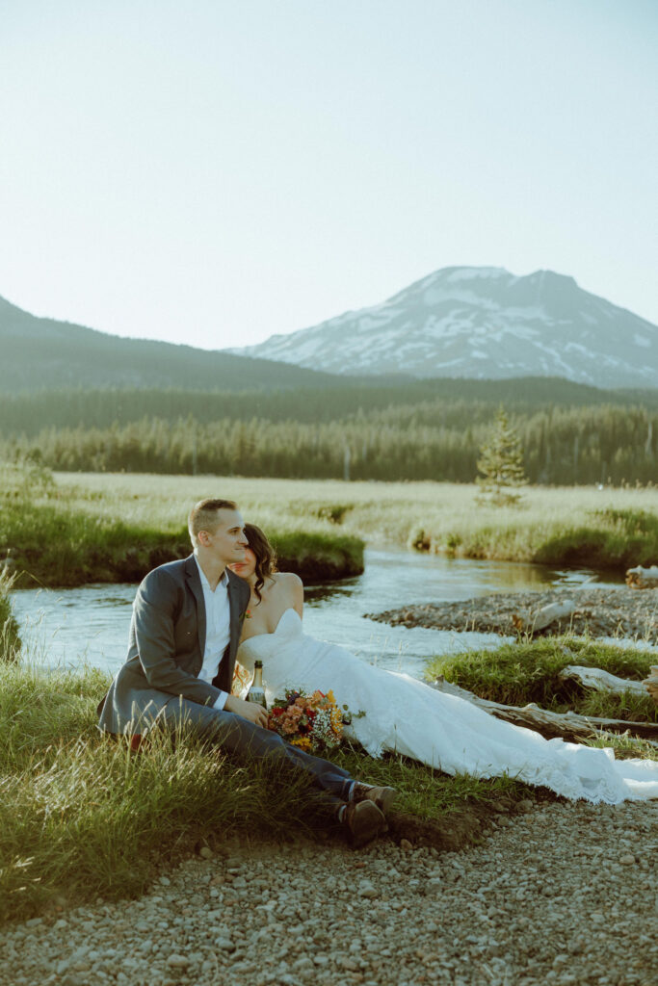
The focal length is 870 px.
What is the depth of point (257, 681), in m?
6.84
